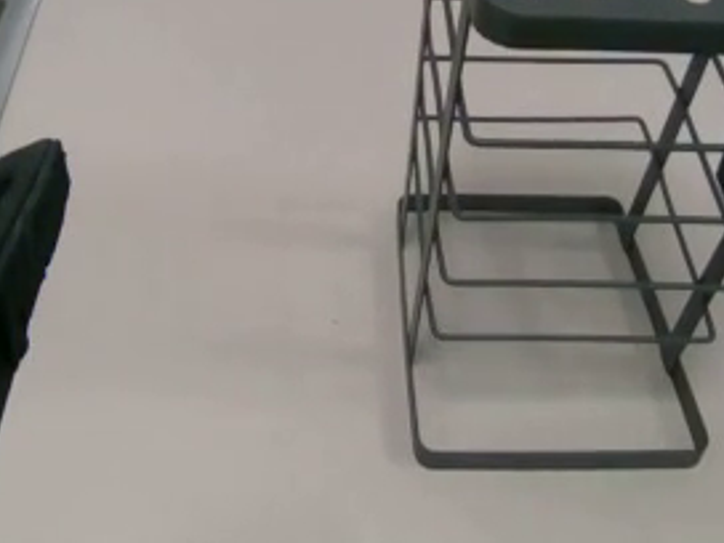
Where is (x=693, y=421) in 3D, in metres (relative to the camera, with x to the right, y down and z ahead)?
(0.134, 0.061, 0.361)

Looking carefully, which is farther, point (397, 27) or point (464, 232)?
point (397, 27)

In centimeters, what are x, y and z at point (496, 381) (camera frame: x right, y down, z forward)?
(5.6, 4.6, 37.5)

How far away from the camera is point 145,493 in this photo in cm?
33.6

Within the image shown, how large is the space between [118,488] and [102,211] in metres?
0.158

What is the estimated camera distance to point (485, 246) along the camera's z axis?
1.403ft

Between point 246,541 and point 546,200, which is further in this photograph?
point 546,200

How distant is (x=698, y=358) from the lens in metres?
0.389

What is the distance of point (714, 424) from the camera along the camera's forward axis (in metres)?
0.367

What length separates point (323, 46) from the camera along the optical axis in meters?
0.548

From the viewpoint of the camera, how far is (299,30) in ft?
1.837

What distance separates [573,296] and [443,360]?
7.4 cm

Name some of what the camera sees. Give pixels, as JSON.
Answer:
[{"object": "rack", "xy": [608, 150]}]

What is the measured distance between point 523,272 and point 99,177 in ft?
0.742

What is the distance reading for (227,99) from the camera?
0.508 metres

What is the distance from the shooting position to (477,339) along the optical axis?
38.7 centimetres

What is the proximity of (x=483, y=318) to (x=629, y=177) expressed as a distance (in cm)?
13.7

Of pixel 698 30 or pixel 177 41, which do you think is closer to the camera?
pixel 698 30
